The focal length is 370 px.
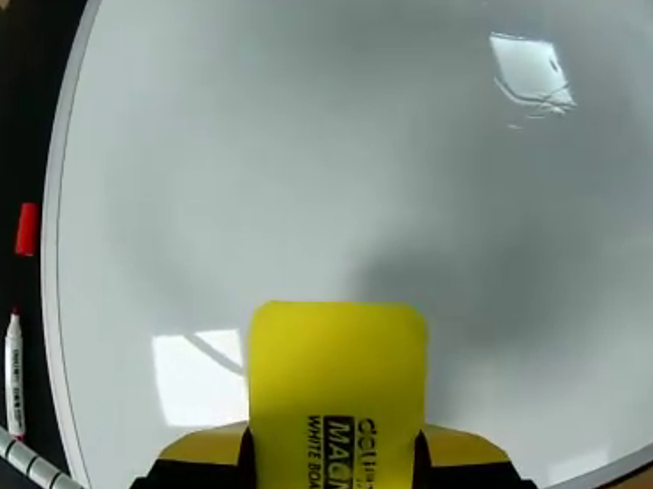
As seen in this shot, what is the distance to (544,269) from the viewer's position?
196 millimetres

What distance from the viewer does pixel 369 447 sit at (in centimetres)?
8.6

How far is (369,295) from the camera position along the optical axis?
19.6 cm

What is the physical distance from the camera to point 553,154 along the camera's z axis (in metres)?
0.205

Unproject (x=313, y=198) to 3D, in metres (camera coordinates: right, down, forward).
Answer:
(-0.007, -0.025, 0.205)

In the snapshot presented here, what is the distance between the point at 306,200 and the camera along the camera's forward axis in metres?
0.205

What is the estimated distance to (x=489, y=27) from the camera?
0.219 m

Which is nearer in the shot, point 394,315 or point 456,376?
point 394,315

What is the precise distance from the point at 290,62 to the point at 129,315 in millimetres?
184

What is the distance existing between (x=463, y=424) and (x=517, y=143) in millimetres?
174

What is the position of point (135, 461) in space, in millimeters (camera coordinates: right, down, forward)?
(-125, 137, 186)

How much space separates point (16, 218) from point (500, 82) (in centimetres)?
36.4

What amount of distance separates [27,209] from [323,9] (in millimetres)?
254

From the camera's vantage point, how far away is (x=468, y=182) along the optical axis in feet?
0.669

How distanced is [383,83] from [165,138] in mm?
140

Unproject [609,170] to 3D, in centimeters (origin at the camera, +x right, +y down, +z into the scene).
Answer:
(19.9, -5.6, 20.3)

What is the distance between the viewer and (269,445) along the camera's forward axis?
8.6cm

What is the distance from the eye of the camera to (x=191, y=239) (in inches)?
8.01

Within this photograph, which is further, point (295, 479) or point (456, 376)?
point (456, 376)

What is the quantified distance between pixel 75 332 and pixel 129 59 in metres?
0.196

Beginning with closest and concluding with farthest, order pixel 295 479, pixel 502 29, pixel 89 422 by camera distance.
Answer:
pixel 295 479 < pixel 89 422 < pixel 502 29

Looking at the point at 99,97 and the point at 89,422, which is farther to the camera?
the point at 99,97

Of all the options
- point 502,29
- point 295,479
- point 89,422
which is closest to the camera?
point 295,479
